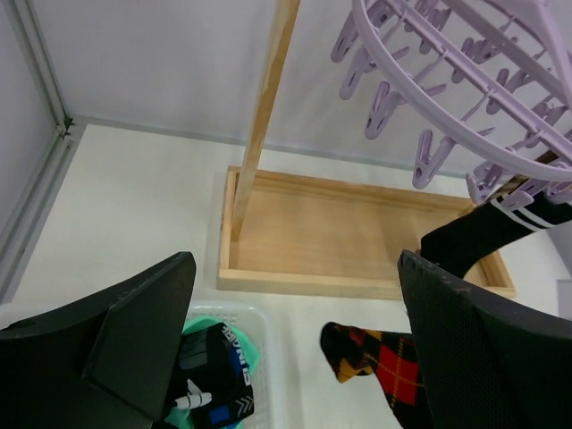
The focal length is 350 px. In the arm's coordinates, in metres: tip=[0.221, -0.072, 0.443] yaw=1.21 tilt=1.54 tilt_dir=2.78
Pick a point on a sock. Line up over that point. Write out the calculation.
Sock: pixel (354, 350)
Where the gripper would land: (219, 402)
Error right in the image: about 0.103 m
Error up in the image: about 0.022 m
Image right, in the arm's axes = (cos(yaw), sin(yaw)) = (cos(1.21), sin(1.21)) = (0.353, 0.936)
Image up, in the arm's axes = (-sin(yaw), cos(yaw)) = (-0.936, 0.353)
Move = error right * image right + error up * image up = 0.103 * (0.353, 0.936) + 0.022 * (-0.936, 0.353) = (0.016, 0.104) m
New position = tip + move = (0.221, -0.072) + (0.016, 0.104) = (0.237, 0.032) m
Length of the move = sqrt(0.016^2 + 0.104^2) = 0.105 m
Lined up before moving (within 0.02 m)? 0.105 >= 0.02, so no
